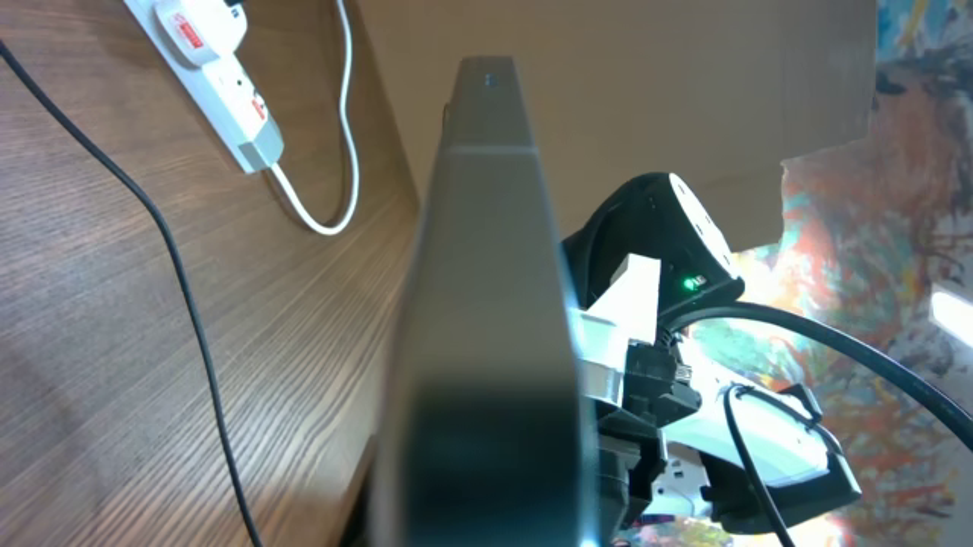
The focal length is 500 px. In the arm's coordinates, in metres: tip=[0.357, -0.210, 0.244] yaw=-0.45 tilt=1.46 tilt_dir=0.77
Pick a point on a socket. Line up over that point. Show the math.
Socket: at (216, 66)
Spot straight below the gripper: left of the image
Error right in the image ~ 0.012 m
Error up in the image ~ 0.355 m
Image right, in the arm's axes = (cos(yaw), sin(yaw)) = (cos(-0.45), sin(-0.45)) = (0.900, -0.435)
Image up, in the arm's axes = (-sin(yaw), cos(yaw)) = (0.435, 0.900)
Move = error right * image right + error up * image up = 0.012 * (0.900, -0.435) + 0.355 * (0.435, 0.900) = (0.165, 0.314) m
New position = tip + move = (0.357, -0.210) + (0.165, 0.314) = (0.522, 0.104) m
Distance to move = sqrt(0.165**2 + 0.314**2) = 0.355 m
Already lined up (within 0.02 m)? 0.355 >= 0.02, so no
